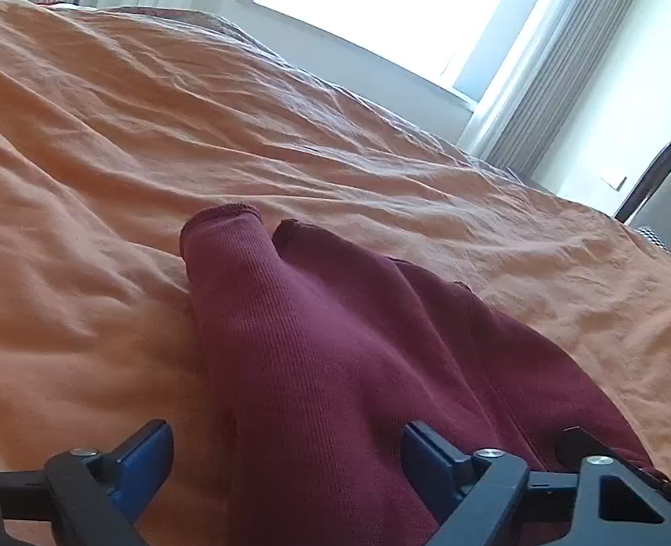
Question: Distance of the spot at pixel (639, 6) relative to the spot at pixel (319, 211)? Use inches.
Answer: 115.5 inches

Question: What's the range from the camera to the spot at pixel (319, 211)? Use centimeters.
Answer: 40.8 centimeters

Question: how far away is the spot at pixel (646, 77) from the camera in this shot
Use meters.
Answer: 2.079 meters

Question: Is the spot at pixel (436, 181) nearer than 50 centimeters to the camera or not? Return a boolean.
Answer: False

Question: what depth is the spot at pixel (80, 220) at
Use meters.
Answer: 0.267 meters

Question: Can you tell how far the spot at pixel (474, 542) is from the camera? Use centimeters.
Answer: 6.8 centimeters

